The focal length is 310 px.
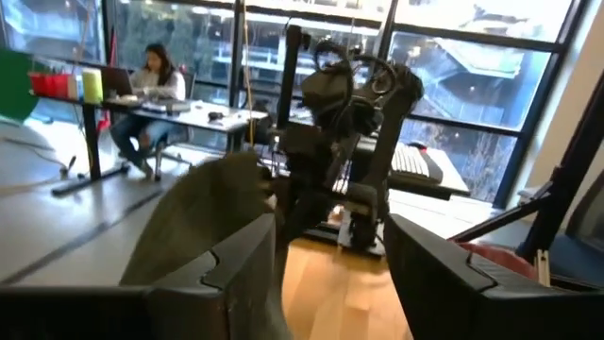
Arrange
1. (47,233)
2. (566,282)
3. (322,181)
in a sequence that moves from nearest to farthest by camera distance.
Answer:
1. (322,181)
2. (566,282)
3. (47,233)

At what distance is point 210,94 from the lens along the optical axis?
3634 millimetres

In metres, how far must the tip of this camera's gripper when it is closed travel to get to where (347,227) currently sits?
0.718

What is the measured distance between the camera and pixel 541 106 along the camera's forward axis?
123.36 inches

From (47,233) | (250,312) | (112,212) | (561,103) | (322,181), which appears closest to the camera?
(250,312)

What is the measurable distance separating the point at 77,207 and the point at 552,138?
4.246 m

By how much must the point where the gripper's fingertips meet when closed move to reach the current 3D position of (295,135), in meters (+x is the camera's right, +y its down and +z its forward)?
(-0.021, -0.064, 0.259)

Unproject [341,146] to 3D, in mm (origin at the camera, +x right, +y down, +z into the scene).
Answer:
(46, -33, 389)

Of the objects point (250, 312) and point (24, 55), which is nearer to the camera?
point (250, 312)

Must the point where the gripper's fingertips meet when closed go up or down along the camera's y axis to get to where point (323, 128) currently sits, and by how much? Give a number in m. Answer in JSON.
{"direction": "up", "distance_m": 0.073}

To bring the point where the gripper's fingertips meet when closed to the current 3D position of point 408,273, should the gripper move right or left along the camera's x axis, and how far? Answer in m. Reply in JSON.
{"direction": "right", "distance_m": 0.019}

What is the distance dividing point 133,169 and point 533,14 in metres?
4.369

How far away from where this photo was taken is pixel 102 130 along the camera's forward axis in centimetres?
313.7

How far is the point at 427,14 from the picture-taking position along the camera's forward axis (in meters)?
3.167

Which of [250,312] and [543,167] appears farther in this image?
[543,167]

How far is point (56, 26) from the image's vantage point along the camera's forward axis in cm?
368.7

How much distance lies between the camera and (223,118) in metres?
2.227

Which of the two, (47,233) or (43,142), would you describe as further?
(43,142)

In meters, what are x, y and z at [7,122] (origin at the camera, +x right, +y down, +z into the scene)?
(-3.691, -0.631, 3.753)

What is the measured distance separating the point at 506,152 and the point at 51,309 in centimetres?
408.6

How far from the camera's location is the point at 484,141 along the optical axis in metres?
3.427

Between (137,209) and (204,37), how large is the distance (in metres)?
2.109

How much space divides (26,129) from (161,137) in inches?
86.33

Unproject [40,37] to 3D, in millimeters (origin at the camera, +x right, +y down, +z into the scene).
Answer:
(-3273, -1679, 3742)

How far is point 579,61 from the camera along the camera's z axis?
8.881 ft

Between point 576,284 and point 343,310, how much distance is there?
0.567 m

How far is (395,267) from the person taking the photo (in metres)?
0.093
